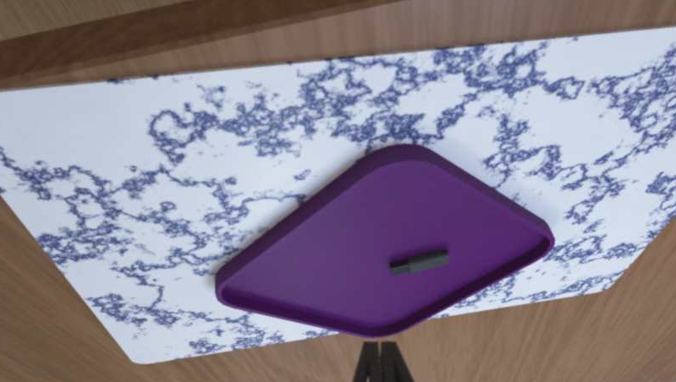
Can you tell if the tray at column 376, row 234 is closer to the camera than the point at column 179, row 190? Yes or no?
No.
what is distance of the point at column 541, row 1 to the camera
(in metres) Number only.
0.214
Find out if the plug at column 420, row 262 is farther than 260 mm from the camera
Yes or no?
Yes.
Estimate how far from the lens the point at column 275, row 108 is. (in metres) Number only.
0.234
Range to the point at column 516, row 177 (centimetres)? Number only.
30.7
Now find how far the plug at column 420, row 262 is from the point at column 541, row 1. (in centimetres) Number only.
18.2
